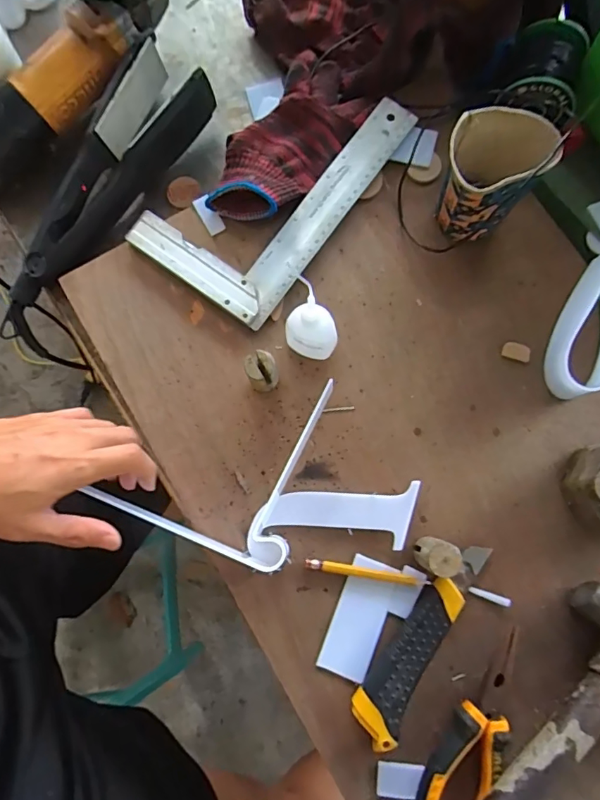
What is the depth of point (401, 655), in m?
0.37
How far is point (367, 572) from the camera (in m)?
0.40
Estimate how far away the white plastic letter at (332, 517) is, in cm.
40.4
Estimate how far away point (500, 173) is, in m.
0.37
